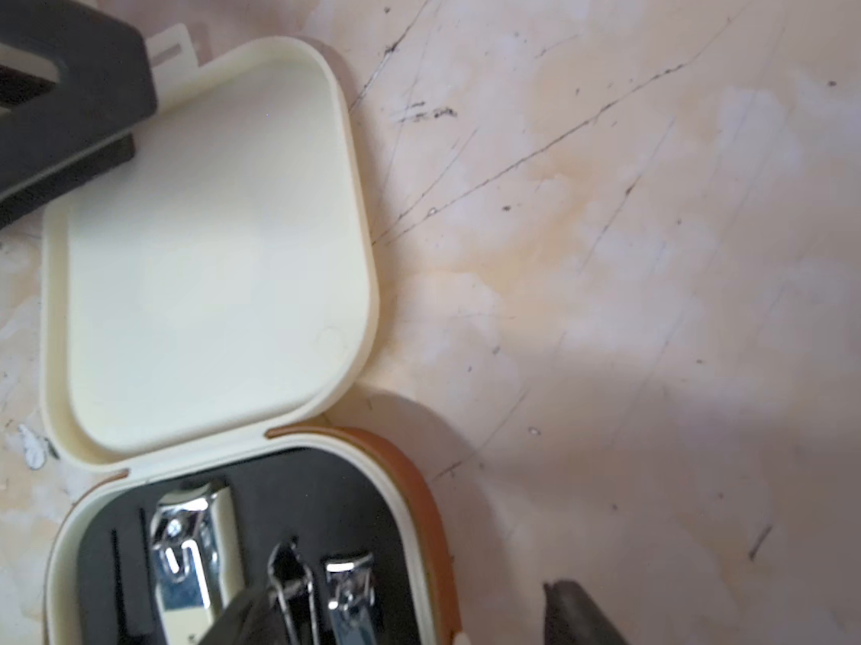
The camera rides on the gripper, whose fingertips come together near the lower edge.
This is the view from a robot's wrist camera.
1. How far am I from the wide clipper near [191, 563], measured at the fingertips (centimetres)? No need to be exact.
Roughly 6cm
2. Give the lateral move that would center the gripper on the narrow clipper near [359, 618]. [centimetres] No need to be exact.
Left 1cm
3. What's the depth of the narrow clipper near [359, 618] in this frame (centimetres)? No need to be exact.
Roughly 12cm
